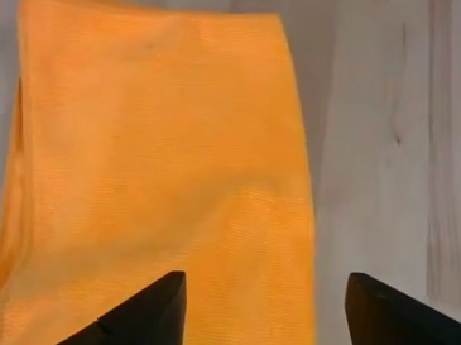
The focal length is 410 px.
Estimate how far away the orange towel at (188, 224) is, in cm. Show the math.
Real size ~ 18.8 cm
Edge pixels: (2, 202), (312, 239)
Size in pixels = sqrt((312 - 2)**2 + (239 - 202)**2) = 312 px
Distance = focal length * real size / size in pixels = 410 * 18.8 / 312 = 24.7 cm
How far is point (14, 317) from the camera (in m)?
0.211
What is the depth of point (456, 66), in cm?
38.1
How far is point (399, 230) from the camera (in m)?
0.308
